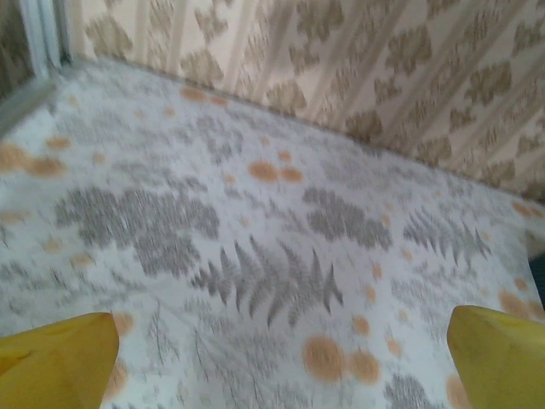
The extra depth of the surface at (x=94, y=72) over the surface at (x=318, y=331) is 15.7 cm.
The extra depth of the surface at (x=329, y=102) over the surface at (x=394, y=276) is 15.4 cm.
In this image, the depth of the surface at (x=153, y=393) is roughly 23.6 cm.
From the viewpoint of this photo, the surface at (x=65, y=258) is 28.0 cm away.
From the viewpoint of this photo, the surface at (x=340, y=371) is 29.1 cm away.
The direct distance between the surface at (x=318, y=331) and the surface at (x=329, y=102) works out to 37.2 cm.
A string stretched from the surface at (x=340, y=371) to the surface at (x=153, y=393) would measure 15.5 cm.
